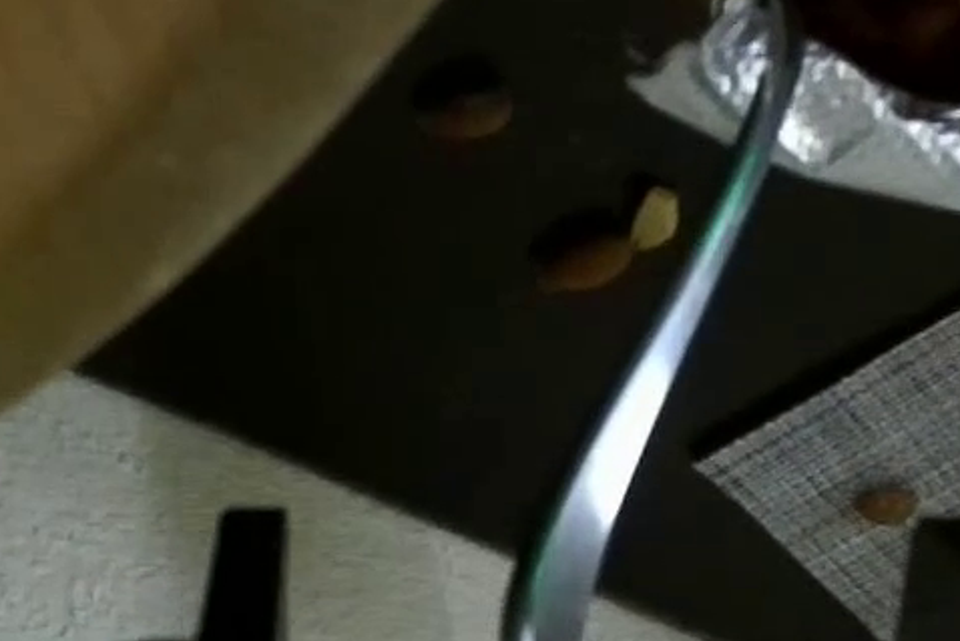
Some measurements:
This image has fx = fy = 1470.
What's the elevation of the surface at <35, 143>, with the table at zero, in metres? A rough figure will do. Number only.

0.15

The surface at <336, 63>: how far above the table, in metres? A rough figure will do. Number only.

0.16

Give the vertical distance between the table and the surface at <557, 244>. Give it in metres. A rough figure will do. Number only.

0.00

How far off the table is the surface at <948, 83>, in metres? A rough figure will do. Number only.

0.06

